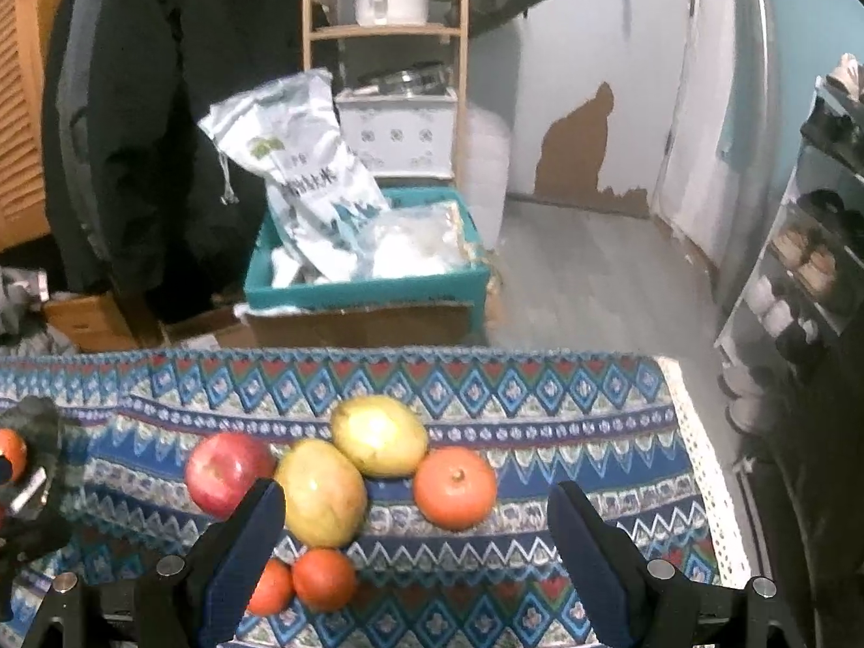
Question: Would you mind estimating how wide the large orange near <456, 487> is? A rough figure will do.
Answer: 6cm

